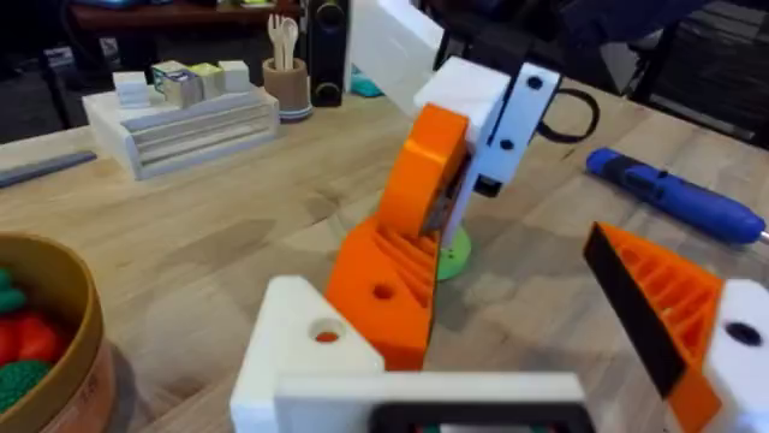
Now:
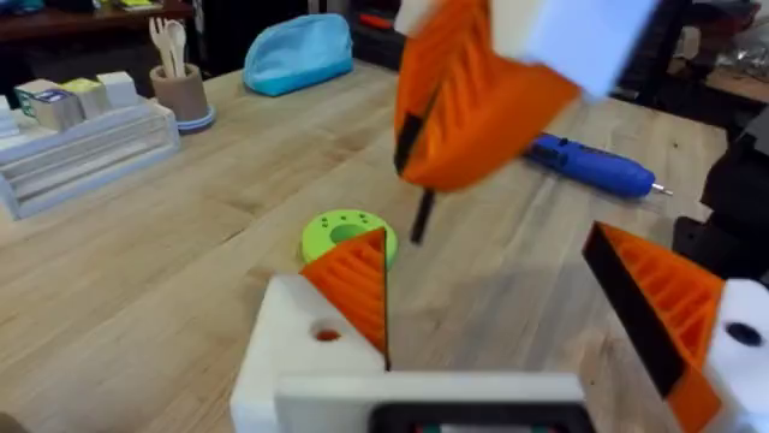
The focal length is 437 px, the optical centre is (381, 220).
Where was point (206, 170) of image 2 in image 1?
[299, 157]
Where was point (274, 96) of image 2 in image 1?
[369, 97]
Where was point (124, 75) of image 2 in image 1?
[241, 63]
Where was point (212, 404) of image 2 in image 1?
hidden
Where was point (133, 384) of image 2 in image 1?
[217, 339]
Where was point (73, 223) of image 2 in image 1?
[182, 189]
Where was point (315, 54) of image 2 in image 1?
hidden
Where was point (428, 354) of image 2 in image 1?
[491, 365]
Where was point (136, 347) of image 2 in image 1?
[223, 307]
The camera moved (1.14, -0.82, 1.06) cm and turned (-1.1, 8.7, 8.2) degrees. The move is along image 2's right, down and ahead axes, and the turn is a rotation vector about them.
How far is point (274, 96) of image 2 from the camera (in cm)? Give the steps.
In image 1: (369, 97)
Lens distortion: small
Without the rotation = (369, 97) rotated by (1.1, -8.7, -8.2) degrees = (283, 93)
Shift in x = 283 - 274 = 9 px, too small to triangulate
Estimated depth ~ 68.5 cm
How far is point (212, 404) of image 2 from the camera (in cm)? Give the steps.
In image 1: hidden, so can't triangulate
Estimated depth ~ 28.9 cm
